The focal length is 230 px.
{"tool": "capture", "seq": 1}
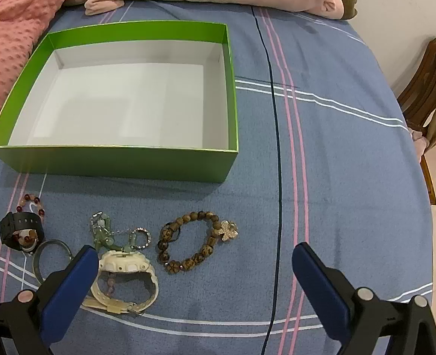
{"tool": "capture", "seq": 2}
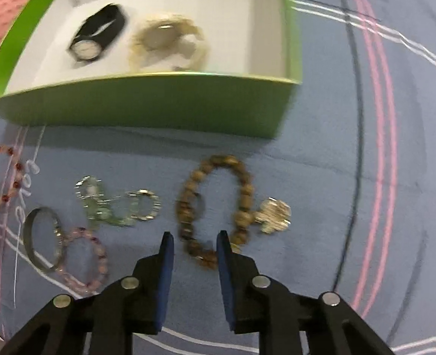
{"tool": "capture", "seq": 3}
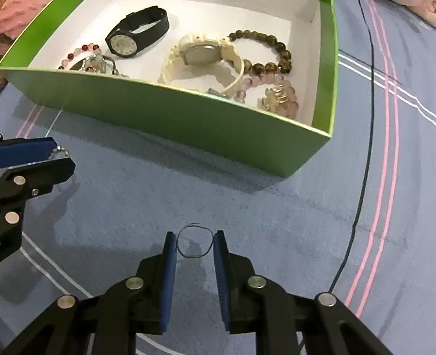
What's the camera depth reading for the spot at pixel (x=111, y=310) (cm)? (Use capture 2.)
The estimated depth of the spot at pixel (x=111, y=310) from the camera is 5.9 centimeters.

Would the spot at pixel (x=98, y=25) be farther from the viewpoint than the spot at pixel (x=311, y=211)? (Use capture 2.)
yep

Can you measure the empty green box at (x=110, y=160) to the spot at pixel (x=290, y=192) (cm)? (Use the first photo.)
The distance from the empty green box at (x=110, y=160) to the spot at pixel (x=290, y=192) is 20.5 centimeters.

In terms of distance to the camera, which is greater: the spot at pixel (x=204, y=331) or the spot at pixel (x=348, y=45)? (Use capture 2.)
Of the spot at pixel (x=204, y=331) and the spot at pixel (x=348, y=45), the one farther from the camera is the spot at pixel (x=348, y=45).

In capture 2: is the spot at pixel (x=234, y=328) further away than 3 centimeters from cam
yep

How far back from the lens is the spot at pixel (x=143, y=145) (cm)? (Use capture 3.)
The spot at pixel (x=143, y=145) is at a depth of 17.9 centimeters.

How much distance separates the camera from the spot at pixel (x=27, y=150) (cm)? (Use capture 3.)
The spot at pixel (x=27, y=150) sits 11.5 centimeters from the camera.

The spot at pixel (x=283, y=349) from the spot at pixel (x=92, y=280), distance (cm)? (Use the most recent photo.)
The distance separating the spot at pixel (x=283, y=349) and the spot at pixel (x=92, y=280) is roughly 15.8 centimeters.

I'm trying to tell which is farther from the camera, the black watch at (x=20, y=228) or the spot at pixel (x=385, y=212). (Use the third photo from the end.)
Of the two, the black watch at (x=20, y=228) and the spot at pixel (x=385, y=212), the farther is the spot at pixel (x=385, y=212).

